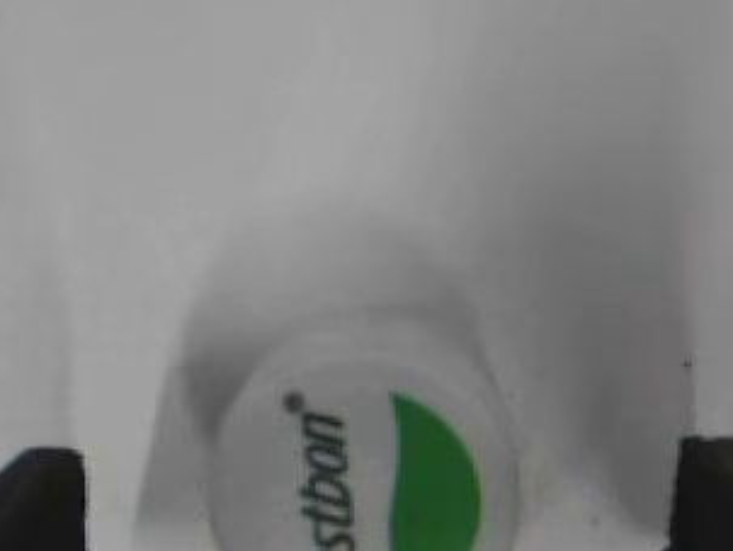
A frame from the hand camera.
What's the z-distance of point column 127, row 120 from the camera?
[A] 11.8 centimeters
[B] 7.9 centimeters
A
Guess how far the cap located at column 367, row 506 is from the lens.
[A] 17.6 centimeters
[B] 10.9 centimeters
B
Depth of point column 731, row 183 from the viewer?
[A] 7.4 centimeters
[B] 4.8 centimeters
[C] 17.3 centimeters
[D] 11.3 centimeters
D
